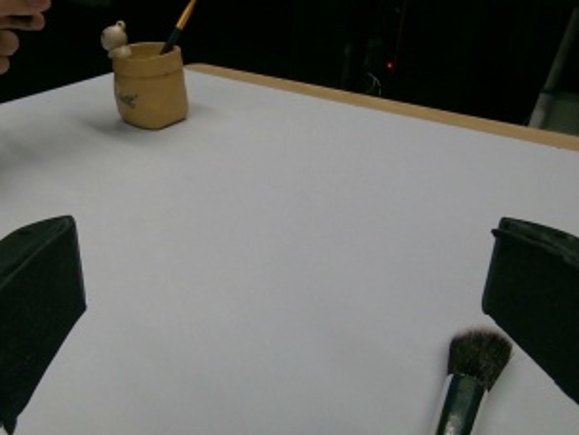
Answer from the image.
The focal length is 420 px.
how far the spot at pixel 433,340 from the spot at pixel 496,145
1) 7.0 inches
2) 10.5 inches
3) 16.0 inches
=> 2)
Depth-wise, how much farther is the spot at pixel 330,369 than the spot at pixel 503,300?
1) 8.8 inches
2) 4.2 inches
=> 2)
Find the distance between the spot at pixel 467,290 and the camera.
1) 9.6 inches
2) 6.1 inches
=> 1)
Check: the spot at pixel 496,145 nearer than 40 inches to camera?
1) No
2) Yes
=> 2)
Depth of the spot at pixel 189,134 from the viewer?
1) 4.0 inches
2) 8.2 inches
3) 17.0 inches
=> 3)
What distance is the spot at pixel 410,84 from the camera at?
1) 76.3 inches
2) 50.9 inches
=> 1)
Give the depth of the spot at pixel 433,340 relative to the camera.
1) 5.7 inches
2) 8.4 inches
3) 3.9 inches
=> 2)
